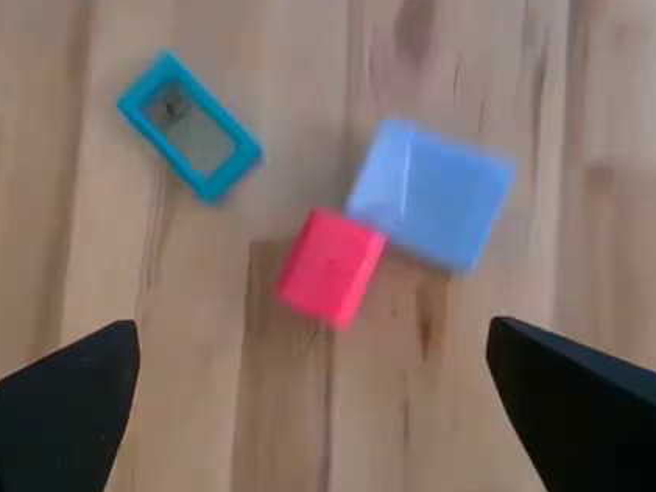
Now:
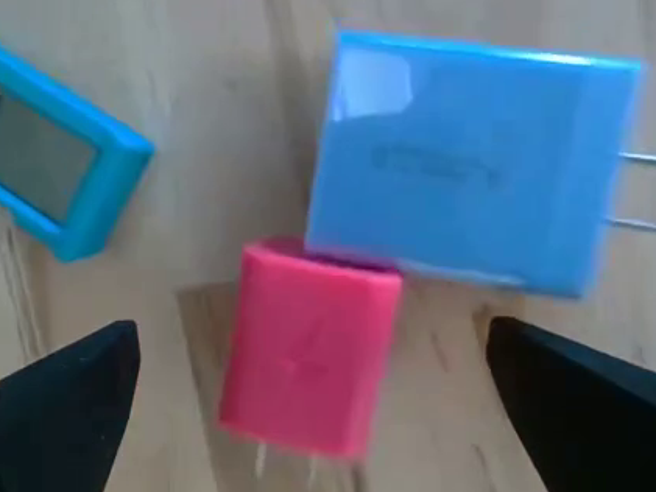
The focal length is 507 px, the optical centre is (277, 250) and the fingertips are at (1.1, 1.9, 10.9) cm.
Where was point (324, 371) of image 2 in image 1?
[336, 275]
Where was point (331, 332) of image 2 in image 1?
[344, 257]
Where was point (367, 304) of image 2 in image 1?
[366, 249]
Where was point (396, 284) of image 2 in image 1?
[382, 242]
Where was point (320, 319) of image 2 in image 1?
[340, 250]
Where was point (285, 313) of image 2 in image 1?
[325, 242]
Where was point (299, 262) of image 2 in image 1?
[339, 219]
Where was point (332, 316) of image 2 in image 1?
[347, 250]
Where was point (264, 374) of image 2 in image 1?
[305, 270]
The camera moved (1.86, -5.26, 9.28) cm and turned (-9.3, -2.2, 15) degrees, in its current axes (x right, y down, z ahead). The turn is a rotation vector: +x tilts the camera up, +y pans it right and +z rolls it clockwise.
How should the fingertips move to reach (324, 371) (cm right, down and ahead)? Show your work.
In image 1: (336, 275)
Lens distortion: small
Corrected for the turn = (336, 275) rotated by (9.3, 2.2, -15) degrees = (350, 174)
Disparity in y = 174 - 371 = -197 px
Pixels from centre = 174 - 250 = -76 px
Depth = (focal length * move down - pixels from centre * move ahead) / disparity = (507 * (-5.26) - (-76) * 9.28) / (-197) = (-2666.82 - (-705.28)) / (-197) = -1961.54 / (-197) = 10.0 cm
Right of the camera = (x - centre x) * depth / focal length = (324 - 277) * 10.0 / 507 = 0.9 cm
Down from the camera = (y - centre y) * depth / focal length = (371 - 250) * 10.0 / 507 = 2.4 cm
Offset = (right, down, depth) - fingertips = (0.9, 2.4, 10.0) - (1.1, 1.9, 10.9) = (-0.2, 0.5, -0.9) cm
Would the fingertips close on that exact spot? yes
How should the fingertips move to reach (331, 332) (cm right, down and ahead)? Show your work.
In image 1: (344, 257)
Lens distortion: small
Corrected for the turn = (344, 257) rotated by (9.3, 2.2, -15) degrees = (353, 154)
Disparity in y = 154 - 332 = -178 px
Pixels from centre = 154 - 250 = -96 px
Depth = (focal length * move down - pixels from centre * move ahead) / disparity = (507 * (-5.26) - (-96) * 9.28) / (-178) = (-2666.82 - (-890.88)) / (-178) = -1775.94 / (-178) = 10.0 cm
Right of the camera = (x - centre x) * depth / focal length = (331 - 277) * 10.0 / 507 = 1.1 cm
Down from the camera = (y - centre y) * depth / focal length = (332 - 250) * 10.0 / 507 = 1.6 cm
Offset = (right, down, depth) - fingertips = (1.1, 1.6, 10.0) - (1.1, 1.9, 10.9) = (0.0, -0.3, -0.9) cm
Would the fingertips close on that exact spot? yes
